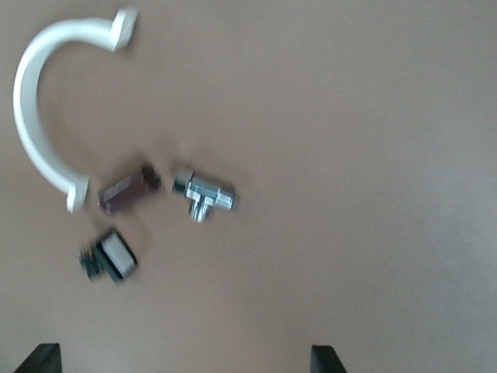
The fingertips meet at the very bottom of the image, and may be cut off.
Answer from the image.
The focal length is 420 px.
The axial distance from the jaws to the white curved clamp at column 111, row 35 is 209 millimetres.
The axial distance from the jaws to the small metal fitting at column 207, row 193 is 231 millimetres.
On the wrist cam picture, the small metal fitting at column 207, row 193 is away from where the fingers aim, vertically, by 56 millimetres up.
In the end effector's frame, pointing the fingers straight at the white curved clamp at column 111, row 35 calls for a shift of 76 millimetres left and 191 millimetres up.
